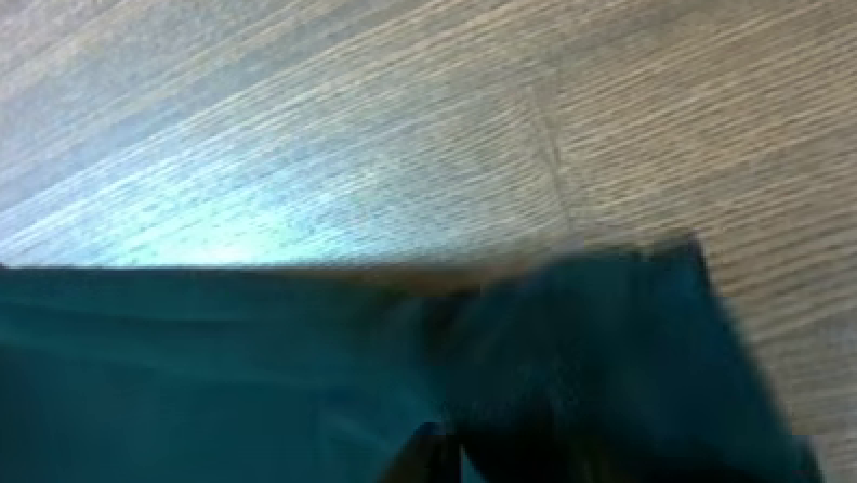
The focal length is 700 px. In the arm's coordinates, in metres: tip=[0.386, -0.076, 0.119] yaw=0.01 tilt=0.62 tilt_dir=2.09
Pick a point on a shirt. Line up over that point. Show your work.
Shirt: at (604, 351)
Spot straight below the gripper: (648, 355)
Gap right in the picture ≈ -0.013 m
Gap up in the picture ≈ 0.000 m
Picture right, in the arm's axes = (cos(yaw), sin(yaw)) = (cos(0.01), sin(0.01)) = (1.000, 0.010)
Picture up, in the arm's axes = (-sin(yaw), cos(yaw)) = (-0.010, 1.000)
Move = gap right × picture right + gap up × picture up = -0.013 × (1.000, 0.010) + 0.000 × (-0.010, 1.000) = (-0.013, 0.000) m
Goal = tip + move = (0.386, -0.076) + (-0.013, 0.000) = (0.373, -0.076) m
Distance to move = √((-0.013)² + 0.000²) = 0.013 m
Lined up already (within 0.02 m)? 0.013 < 0.02, so yes
